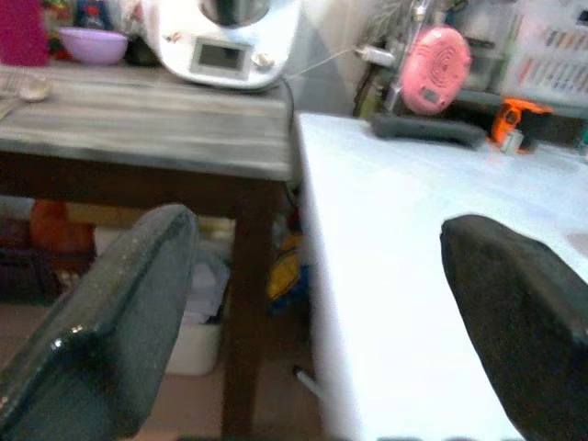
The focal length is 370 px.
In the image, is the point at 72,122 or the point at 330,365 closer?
the point at 330,365

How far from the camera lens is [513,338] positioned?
0.233ft

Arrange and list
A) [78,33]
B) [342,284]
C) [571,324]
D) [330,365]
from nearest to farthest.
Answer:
[571,324], [330,365], [342,284], [78,33]

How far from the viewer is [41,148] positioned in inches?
16.92

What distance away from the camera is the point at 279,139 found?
54.8cm

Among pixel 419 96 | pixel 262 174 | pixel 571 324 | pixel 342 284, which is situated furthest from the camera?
pixel 419 96

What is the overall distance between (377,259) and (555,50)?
69.4 centimetres

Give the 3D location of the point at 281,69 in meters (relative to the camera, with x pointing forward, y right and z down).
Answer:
(0.773, -0.023, -0.306)

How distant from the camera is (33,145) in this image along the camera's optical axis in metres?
0.43

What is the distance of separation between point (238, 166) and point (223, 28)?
494 mm

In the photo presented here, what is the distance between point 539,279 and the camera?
6.6 centimetres

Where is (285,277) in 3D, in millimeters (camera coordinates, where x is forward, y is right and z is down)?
(857, -17, 141)

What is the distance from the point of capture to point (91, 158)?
0.44 m

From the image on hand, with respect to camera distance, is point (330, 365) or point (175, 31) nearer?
point (330, 365)

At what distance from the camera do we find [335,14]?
99.4cm

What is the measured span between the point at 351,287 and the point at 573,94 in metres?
0.79

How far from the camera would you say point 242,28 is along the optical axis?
31.08 inches

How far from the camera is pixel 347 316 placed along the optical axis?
0.23 meters

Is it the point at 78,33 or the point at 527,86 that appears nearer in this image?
the point at 527,86

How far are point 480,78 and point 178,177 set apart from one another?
0.65 meters

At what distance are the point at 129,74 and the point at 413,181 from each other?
68.1 cm

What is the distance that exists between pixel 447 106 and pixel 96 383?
80.7 cm

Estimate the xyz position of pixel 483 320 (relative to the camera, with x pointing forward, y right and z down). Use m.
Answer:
(0.082, 0.042, 0.023)
